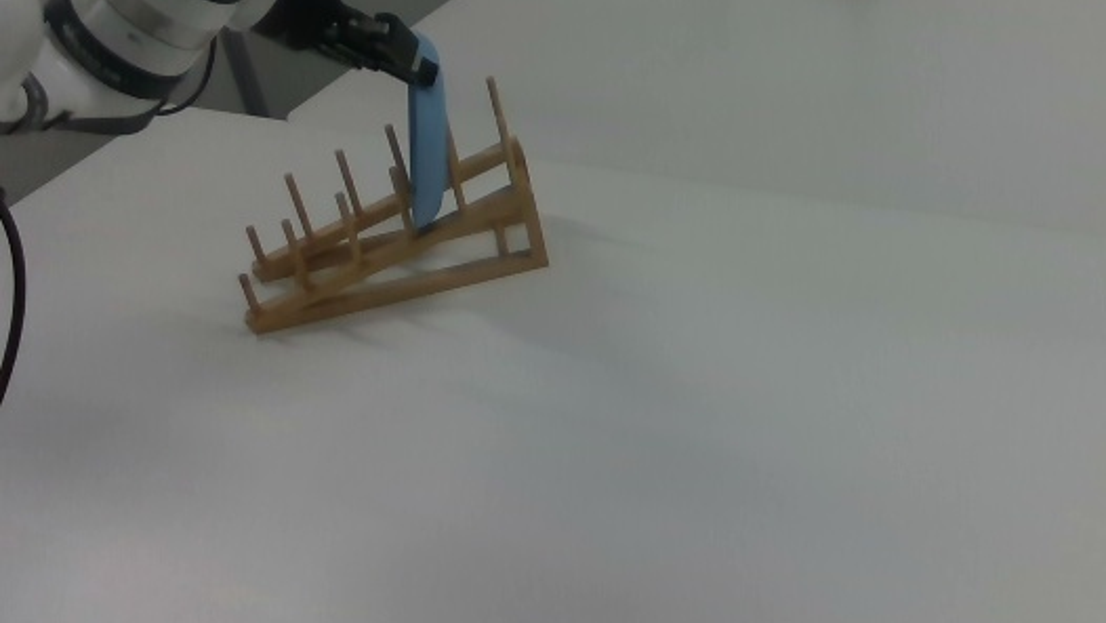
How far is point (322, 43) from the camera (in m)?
1.130
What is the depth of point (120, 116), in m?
0.952
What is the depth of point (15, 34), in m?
0.716
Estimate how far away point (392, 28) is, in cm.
109.8
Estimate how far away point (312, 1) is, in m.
1.068
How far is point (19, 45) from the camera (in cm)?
72.6
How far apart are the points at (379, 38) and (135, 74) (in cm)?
21.9
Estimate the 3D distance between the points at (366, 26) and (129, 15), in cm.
22.9
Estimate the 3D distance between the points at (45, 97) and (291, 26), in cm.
24.0
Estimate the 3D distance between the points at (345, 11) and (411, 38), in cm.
6.3
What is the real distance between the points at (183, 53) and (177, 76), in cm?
2.9
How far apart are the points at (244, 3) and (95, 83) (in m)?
0.150
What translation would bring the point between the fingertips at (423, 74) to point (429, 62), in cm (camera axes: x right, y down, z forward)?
1.1, -0.8, -2.8
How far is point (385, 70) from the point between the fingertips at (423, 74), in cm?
3.6
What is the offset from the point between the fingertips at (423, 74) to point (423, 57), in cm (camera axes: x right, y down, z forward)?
0.7, -1.1, -3.3
